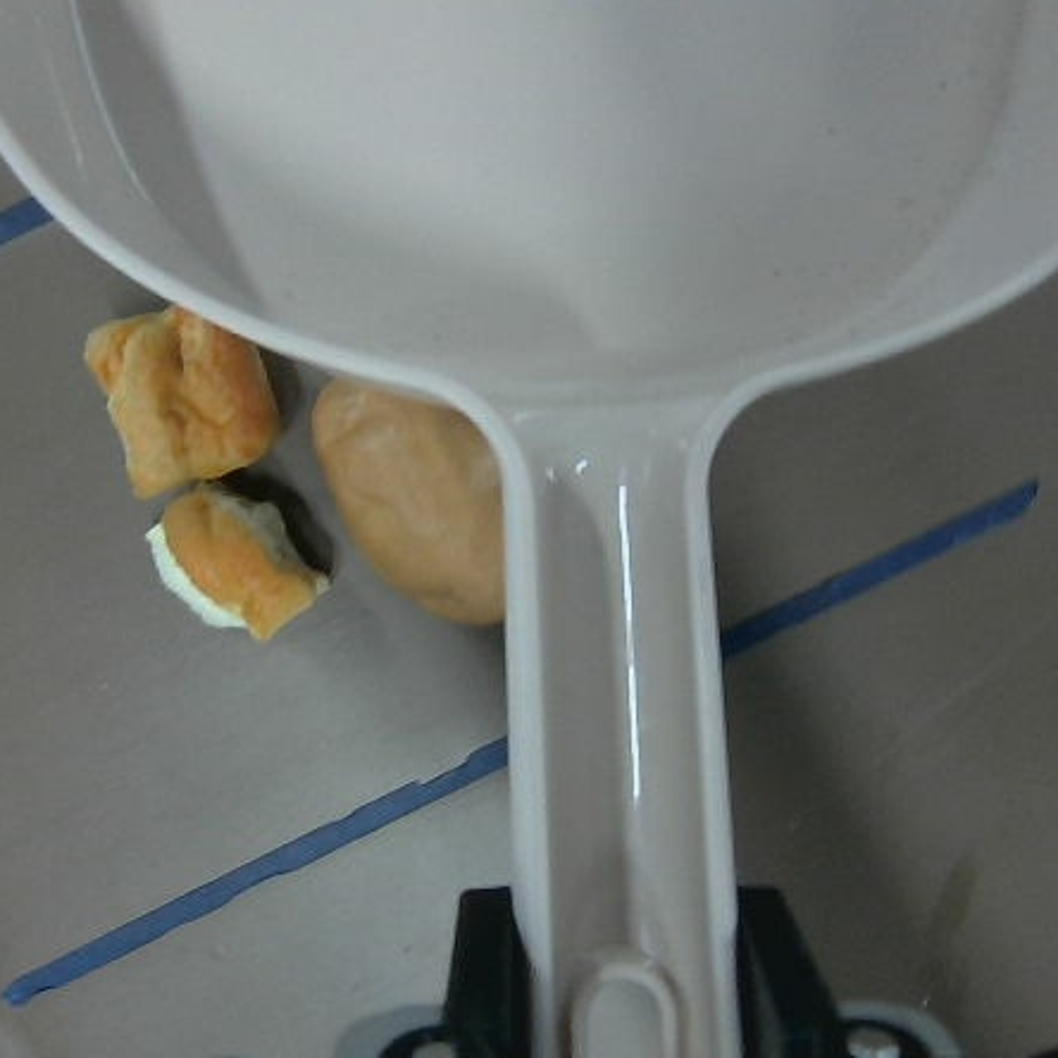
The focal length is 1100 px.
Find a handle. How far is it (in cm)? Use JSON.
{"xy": [618, 754], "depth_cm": 15.9}
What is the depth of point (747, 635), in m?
0.395
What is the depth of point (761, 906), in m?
0.149
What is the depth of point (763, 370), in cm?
16.8
